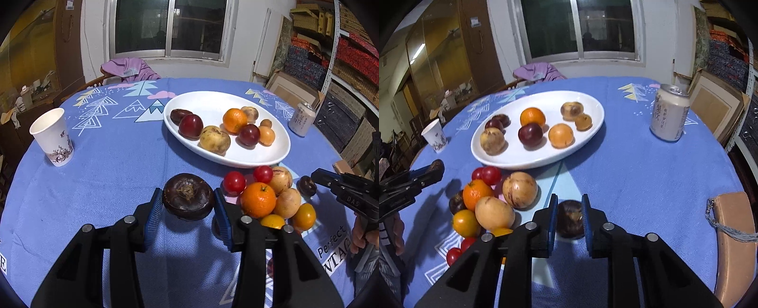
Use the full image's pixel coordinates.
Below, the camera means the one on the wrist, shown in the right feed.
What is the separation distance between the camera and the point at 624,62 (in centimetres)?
99.8

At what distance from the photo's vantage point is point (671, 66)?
864 mm

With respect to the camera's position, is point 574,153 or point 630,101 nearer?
point 574,153

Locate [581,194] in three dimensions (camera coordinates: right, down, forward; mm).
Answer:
(14, 39, 172)

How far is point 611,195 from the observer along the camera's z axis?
165 mm

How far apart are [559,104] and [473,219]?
297mm

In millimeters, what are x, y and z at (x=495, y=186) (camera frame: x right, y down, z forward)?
(-109, 36, 193)

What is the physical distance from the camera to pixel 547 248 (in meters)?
0.064

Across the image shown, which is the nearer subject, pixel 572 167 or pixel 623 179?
pixel 623 179

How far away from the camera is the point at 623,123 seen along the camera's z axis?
0.874 ft

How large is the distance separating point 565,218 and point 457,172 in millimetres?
243

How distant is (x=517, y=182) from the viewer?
15.3 cm

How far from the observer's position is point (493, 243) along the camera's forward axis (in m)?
0.061

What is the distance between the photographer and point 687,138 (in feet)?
0.693

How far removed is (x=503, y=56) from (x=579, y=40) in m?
0.745

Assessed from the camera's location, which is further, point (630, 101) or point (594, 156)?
point (630, 101)

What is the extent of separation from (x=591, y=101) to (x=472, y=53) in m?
1.210
